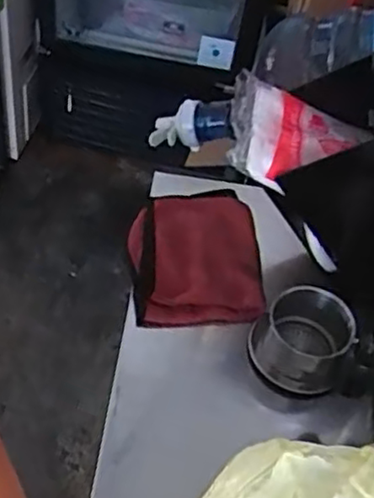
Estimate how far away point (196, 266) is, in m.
0.686
